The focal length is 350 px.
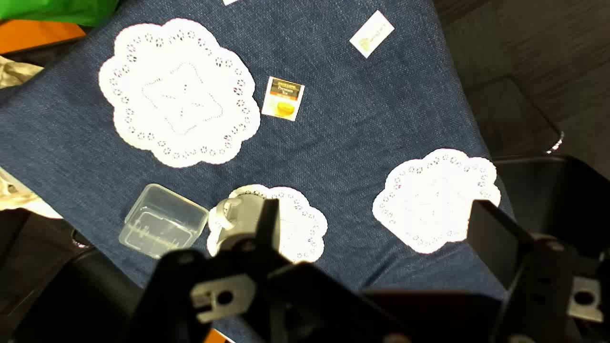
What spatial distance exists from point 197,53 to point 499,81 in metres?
1.366

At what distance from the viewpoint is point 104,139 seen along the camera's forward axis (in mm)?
598

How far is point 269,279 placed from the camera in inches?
3.70

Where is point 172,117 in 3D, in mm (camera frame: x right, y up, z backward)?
(-224, 89, -578)

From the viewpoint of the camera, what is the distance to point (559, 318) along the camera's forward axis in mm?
77

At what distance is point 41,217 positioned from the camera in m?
1.763

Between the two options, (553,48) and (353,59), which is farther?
(553,48)

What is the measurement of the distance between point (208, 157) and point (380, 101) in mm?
311

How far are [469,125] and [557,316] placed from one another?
582 mm

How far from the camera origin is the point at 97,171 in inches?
24.92

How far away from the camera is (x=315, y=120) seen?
0.587m

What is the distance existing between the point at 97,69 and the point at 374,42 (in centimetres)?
41.9

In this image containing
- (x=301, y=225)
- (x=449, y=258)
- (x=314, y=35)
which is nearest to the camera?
(x=314, y=35)

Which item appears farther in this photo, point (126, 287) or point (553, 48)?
point (553, 48)

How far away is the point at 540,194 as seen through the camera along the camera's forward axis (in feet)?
3.603

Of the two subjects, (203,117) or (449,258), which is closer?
(203,117)

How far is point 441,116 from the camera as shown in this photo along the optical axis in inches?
23.26

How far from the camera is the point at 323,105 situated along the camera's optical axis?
1.878 ft

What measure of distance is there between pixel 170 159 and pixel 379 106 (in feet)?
1.229

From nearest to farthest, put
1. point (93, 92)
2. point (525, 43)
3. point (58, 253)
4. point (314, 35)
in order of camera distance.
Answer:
point (314, 35), point (93, 92), point (525, 43), point (58, 253)

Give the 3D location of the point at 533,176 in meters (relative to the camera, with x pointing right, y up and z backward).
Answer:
(0.691, -0.014, -1.070)

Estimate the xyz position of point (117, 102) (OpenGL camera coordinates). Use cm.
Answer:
(-30.5, 11.1, -56.1)

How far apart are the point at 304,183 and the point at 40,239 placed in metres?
1.859
